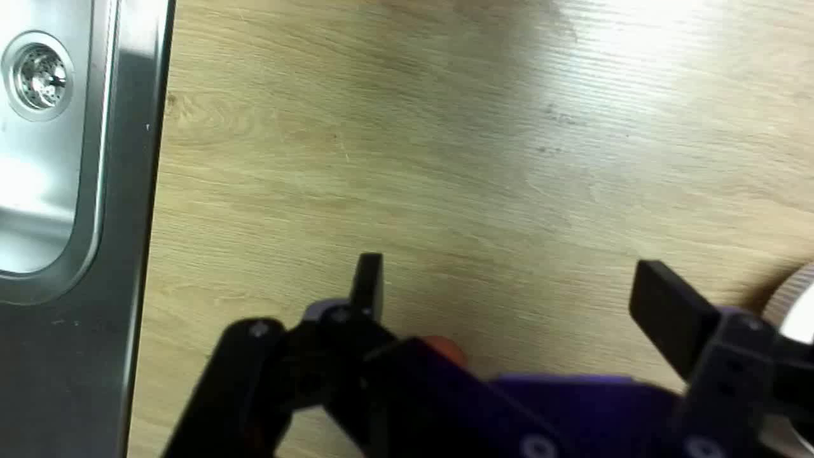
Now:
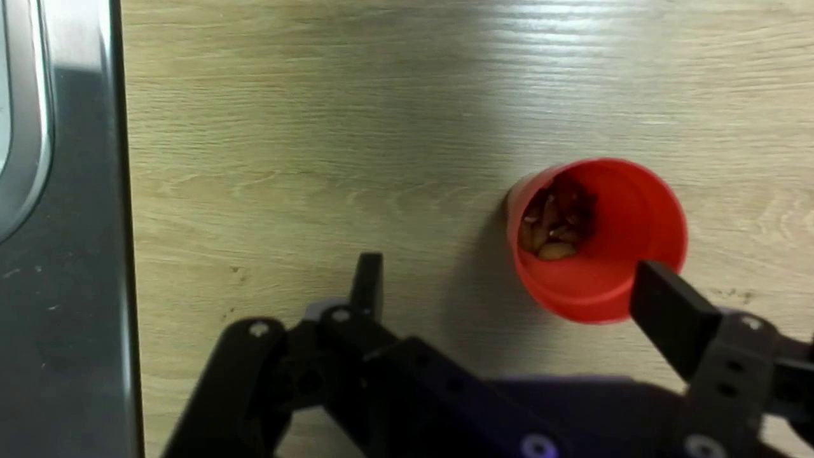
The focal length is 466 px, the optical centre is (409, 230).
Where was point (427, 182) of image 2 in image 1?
hidden
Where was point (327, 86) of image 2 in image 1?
[292, 242]
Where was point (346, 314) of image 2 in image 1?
on the gripper
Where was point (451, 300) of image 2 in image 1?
hidden
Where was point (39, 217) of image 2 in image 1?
[81, 288]
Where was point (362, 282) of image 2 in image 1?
on the gripper
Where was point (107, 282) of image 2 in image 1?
[119, 343]
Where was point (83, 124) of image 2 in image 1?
[122, 231]
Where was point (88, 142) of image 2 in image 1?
[122, 244]
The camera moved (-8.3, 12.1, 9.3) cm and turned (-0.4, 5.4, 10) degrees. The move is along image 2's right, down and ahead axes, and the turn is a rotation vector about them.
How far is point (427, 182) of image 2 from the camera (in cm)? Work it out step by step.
Match in image 1: hidden, so can't triangulate
Depth ≈ 30.7 cm
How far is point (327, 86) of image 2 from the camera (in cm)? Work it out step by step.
Match in image 1: (292, 242)
Lens distortion: small
Without the rotation = (292, 242) rotated by (0.4, -5.4, -10) degrees = (248, 264)
Shift in y = 264 − 86 = 178 px
Pixels from centre = 264 − 230 = 34 px
Depth = (focal length × move down − pixels from centre × move ahead) / shift = (466 × 12.1 − 34 × 9.3) / 178 = (5638.6 − 316.2) / 178 = 5322.4 / 178 = 29.9 cm
